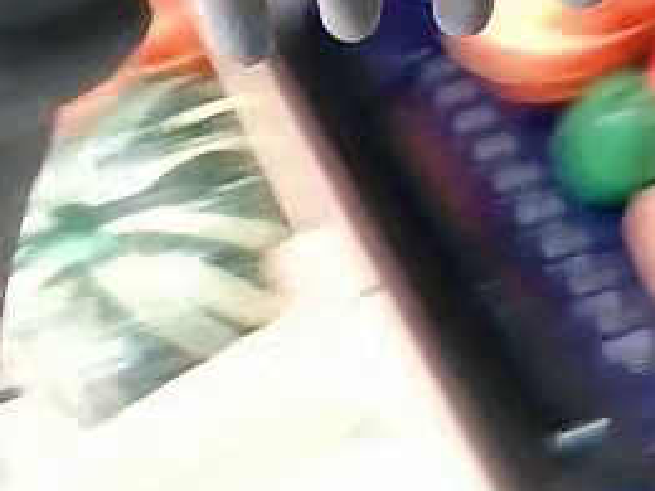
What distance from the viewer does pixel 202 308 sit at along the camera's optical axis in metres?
0.426

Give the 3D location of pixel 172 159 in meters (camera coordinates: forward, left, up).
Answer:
(0.455, 0.086, 0.048)

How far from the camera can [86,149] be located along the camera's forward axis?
1.545ft

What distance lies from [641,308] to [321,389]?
0.191m

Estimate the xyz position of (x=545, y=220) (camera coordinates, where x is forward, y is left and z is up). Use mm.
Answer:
(477, -134, 15)

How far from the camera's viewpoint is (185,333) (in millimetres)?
426

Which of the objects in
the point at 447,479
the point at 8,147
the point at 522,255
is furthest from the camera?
the point at 522,255

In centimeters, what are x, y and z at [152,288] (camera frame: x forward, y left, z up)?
(43.3, 9.2, -2.2)

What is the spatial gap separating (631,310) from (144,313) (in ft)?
0.887

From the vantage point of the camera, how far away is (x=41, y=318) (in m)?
0.454

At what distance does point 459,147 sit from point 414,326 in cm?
15.4

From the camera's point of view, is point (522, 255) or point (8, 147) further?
point (522, 255)

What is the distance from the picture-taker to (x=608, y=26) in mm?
453

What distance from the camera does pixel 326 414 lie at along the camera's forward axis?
0.439 meters

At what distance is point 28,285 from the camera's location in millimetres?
458

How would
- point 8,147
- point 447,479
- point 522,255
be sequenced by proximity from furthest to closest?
point 522,255
point 447,479
point 8,147

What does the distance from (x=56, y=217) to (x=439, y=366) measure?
22.8cm

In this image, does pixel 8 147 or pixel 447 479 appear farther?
pixel 447 479

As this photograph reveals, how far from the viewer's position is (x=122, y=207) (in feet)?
1.465

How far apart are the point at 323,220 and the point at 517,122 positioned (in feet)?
0.545

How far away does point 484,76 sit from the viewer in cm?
51.8
